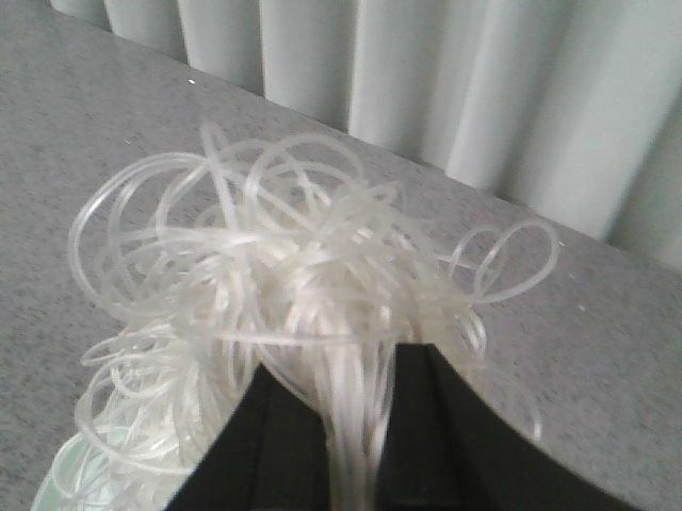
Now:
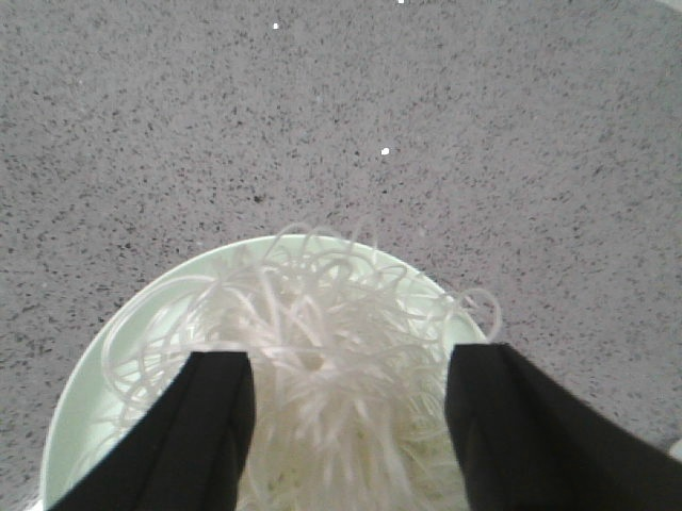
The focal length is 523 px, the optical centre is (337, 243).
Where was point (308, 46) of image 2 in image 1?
hidden
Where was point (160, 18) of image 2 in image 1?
[98, 224]
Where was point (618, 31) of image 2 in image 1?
[423, 203]
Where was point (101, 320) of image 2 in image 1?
[53, 450]
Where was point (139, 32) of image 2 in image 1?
[82, 236]
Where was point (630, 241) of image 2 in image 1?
hidden
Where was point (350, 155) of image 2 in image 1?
hidden
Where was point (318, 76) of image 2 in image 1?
hidden
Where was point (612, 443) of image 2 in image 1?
on the gripper
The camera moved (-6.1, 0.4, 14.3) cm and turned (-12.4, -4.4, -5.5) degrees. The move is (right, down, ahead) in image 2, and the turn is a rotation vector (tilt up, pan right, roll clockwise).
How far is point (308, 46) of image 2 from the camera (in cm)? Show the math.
Match in image 1: hidden, so can't triangulate
Depth by eye ≈ 35.2 cm
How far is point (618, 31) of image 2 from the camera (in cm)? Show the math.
Match in image 1: (423, 203)
Lens distortion: small
Corrected for the turn = (423, 203) rotated by (12.4, 4.4, 5.5) degrees = (479, 95)
Disparity in x = 479 − 618 = -139 px
Pixels from centre = 479 − 337 = 142 px
Depth = (focal length × move right − pixels from centre × move ahead) / disparity = (523 × (-6.1) − 142 × 14.3) / (-139) = (-3190.3 − 2030.6) / (-139) = -5220.9 / (-139) = 37.6 cm
